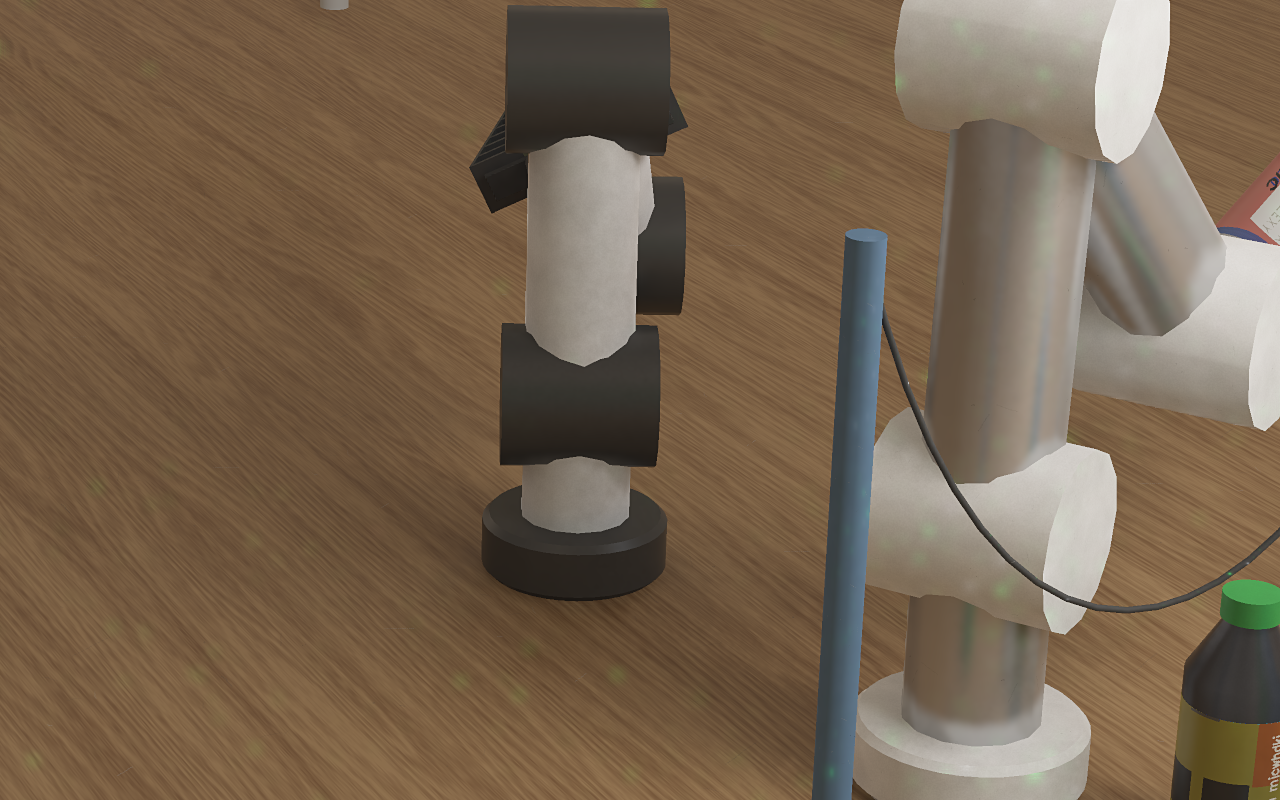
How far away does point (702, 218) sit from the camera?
100.81 inches

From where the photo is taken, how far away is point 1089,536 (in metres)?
1.614

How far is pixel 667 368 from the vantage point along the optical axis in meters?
2.236

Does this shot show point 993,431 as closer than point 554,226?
Yes

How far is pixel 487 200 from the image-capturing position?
6.881 ft

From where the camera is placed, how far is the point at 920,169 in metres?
2.709

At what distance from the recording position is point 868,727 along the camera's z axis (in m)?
1.648

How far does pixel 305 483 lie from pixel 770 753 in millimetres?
449

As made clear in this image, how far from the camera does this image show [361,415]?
2.132 metres

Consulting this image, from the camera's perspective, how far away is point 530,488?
187.7 centimetres

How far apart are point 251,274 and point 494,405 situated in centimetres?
32.0

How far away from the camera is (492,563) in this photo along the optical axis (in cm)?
188.3

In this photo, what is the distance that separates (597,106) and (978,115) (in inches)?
12.51

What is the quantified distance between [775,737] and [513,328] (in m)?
0.303

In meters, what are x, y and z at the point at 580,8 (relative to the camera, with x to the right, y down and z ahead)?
(-0.034, -0.222, 1.816)

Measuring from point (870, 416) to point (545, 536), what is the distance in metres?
0.532

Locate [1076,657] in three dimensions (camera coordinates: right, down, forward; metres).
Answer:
(0.248, 0.146, 1.817)

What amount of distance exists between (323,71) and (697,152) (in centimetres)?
40.6

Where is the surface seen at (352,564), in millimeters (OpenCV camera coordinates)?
(-171, 98, 1904)

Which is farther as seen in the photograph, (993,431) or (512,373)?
(512,373)

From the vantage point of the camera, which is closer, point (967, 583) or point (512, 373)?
point (967, 583)
